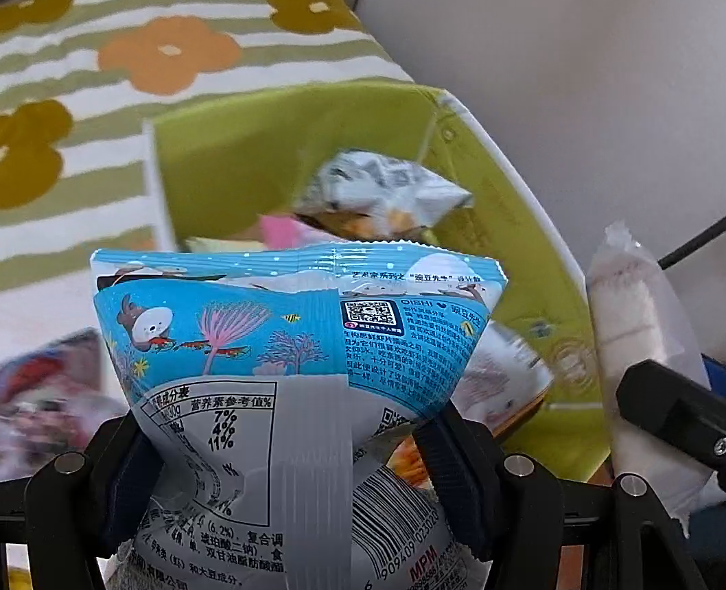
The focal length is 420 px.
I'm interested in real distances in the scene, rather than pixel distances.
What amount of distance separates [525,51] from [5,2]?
1331 mm

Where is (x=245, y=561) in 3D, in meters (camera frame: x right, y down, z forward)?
(-0.020, 0.051, 0.066)

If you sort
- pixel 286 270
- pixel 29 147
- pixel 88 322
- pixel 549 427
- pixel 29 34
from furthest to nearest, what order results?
1. pixel 29 34
2. pixel 29 147
3. pixel 549 427
4. pixel 88 322
5. pixel 286 270

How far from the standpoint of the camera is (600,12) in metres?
0.57

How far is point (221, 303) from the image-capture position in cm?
8.7

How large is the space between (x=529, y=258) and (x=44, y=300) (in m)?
0.38

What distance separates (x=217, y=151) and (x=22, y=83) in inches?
26.22

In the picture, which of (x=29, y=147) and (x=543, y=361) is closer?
(x=543, y=361)

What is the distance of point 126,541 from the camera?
6.9cm

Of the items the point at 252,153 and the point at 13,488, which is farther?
the point at 252,153

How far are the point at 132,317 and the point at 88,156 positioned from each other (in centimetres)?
61.3

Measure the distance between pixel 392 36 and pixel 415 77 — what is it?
16.9cm

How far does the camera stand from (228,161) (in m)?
0.27

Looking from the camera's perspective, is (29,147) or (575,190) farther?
(575,190)

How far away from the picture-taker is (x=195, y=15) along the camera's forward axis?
0.74 m

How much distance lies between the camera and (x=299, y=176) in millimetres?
340

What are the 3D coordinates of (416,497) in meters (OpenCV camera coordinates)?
(0.013, 0.045, 0.087)

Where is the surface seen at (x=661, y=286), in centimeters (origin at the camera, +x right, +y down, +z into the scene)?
(9.9, -0.1, 11.4)

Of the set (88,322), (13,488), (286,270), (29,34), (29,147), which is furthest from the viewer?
(29,34)

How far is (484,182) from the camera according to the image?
0.33 metres

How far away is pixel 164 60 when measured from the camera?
65.6 cm

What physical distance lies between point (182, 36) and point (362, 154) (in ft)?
2.25

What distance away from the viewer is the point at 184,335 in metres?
0.08
